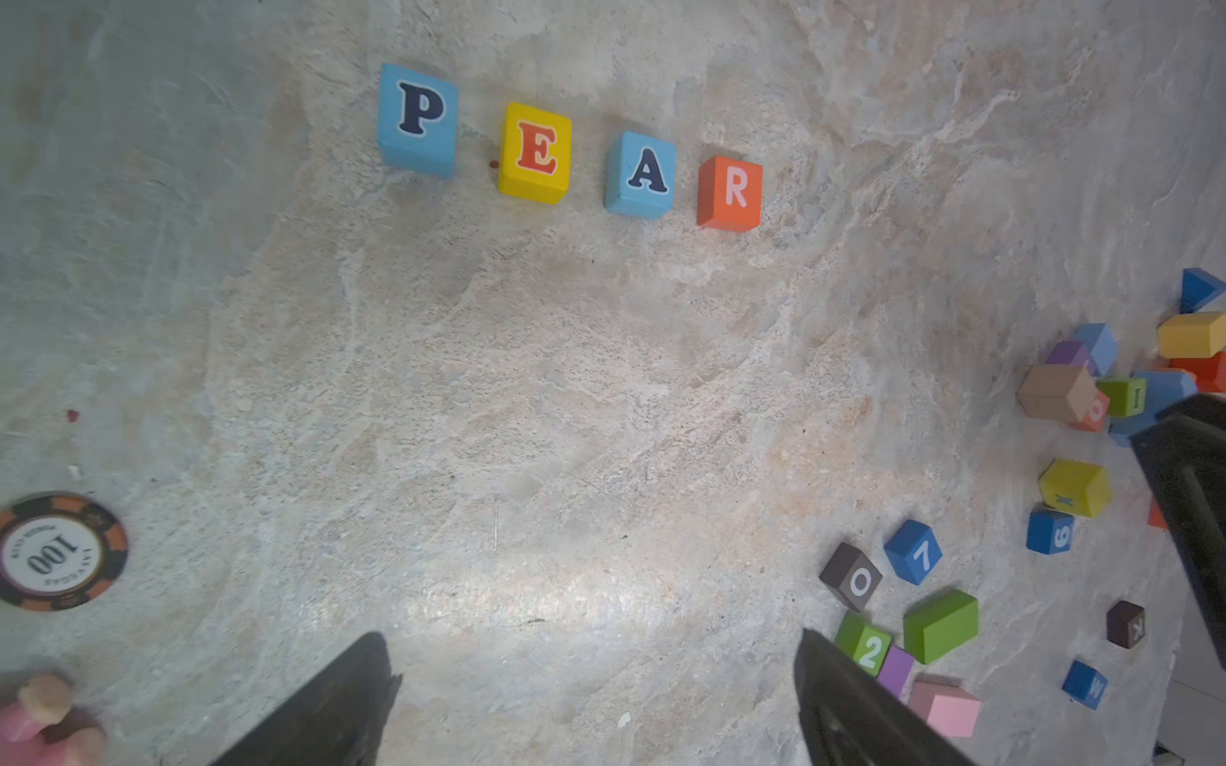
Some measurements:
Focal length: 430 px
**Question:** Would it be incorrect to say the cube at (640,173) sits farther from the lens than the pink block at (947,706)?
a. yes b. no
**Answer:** a

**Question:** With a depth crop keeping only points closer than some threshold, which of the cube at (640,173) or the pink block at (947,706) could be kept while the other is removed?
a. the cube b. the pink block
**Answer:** a

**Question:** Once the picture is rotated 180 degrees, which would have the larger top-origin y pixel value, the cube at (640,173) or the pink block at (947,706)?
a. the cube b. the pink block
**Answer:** a

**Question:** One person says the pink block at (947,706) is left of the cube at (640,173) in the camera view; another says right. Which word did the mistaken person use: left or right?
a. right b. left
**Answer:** b

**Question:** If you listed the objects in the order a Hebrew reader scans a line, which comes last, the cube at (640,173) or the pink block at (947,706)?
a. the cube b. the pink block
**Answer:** a

